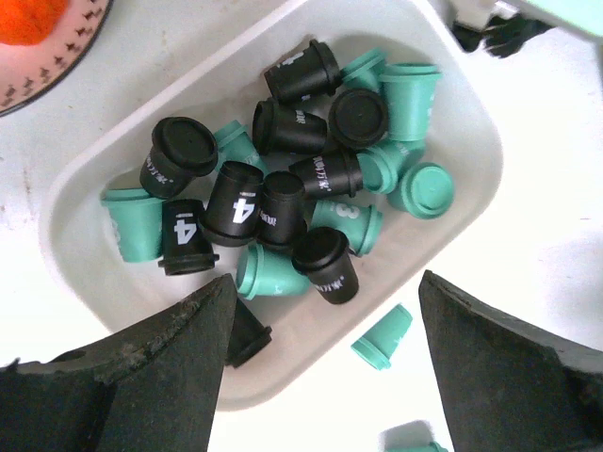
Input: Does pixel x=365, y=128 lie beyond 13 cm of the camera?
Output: Yes
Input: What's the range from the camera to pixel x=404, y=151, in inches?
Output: 9.2 in
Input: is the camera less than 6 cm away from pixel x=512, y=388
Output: No
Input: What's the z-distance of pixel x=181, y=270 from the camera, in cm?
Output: 21.8 cm
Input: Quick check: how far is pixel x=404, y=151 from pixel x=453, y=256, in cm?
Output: 9.8 cm
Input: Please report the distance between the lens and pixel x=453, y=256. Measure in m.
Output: 0.279 m
